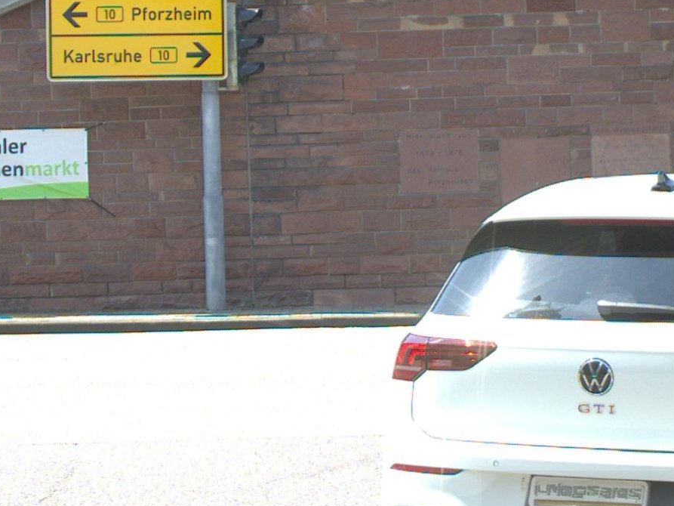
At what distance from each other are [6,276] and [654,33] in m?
7.87

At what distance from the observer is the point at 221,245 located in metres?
29.4

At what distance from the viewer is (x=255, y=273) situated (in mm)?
29455

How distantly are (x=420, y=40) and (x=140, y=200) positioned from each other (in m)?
3.68

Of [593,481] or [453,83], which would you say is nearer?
[593,481]

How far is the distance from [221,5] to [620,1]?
15.0 feet

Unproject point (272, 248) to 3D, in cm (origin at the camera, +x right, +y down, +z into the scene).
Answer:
(-74, -5, 2946)

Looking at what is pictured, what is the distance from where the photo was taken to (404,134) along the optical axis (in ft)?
96.9

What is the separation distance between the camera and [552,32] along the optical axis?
1164 inches

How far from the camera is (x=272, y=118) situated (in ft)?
96.0

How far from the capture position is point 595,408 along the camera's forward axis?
7.83 meters

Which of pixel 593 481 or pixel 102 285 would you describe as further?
pixel 102 285

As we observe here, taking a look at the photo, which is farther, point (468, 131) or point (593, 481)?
point (468, 131)

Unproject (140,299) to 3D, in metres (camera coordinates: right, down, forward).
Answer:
(-2.23, 0.52, 29.46)

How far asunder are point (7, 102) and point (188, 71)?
85.5 inches

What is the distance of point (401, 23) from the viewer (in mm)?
29467

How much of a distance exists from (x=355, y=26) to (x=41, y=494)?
1820 centimetres

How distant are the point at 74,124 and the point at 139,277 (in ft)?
6.14

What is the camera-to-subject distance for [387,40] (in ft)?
96.8

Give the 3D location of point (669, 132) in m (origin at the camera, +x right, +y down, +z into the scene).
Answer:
(3.79, -1.36, 29.56)

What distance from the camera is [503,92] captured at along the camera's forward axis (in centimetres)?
2954
